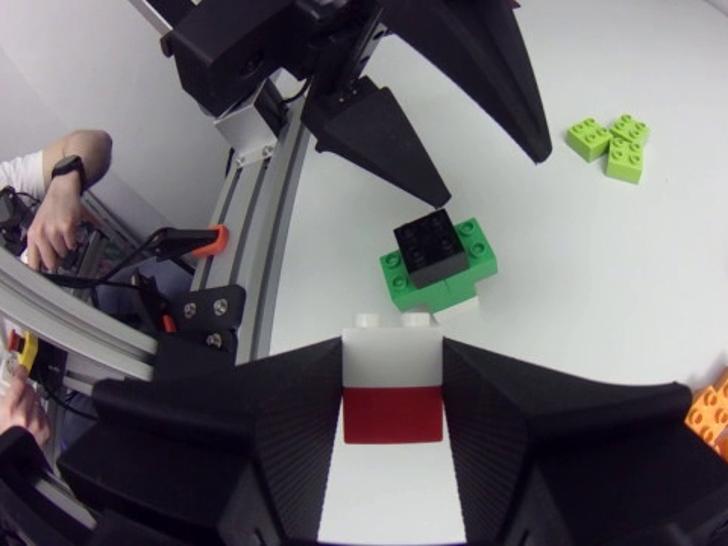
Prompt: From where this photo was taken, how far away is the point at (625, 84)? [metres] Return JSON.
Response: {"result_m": 0.262}

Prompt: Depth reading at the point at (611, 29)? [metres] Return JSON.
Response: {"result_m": 0.313}

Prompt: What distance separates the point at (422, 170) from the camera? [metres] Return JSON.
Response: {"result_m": 0.180}

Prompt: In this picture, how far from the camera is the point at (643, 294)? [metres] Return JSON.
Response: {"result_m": 0.180}

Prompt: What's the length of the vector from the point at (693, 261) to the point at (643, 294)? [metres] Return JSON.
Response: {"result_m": 0.058}

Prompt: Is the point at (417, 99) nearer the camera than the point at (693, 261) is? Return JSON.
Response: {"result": false}

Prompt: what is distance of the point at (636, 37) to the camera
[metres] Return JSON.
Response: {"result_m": 0.289}

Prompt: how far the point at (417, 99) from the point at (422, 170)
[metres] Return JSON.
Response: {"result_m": 0.236}

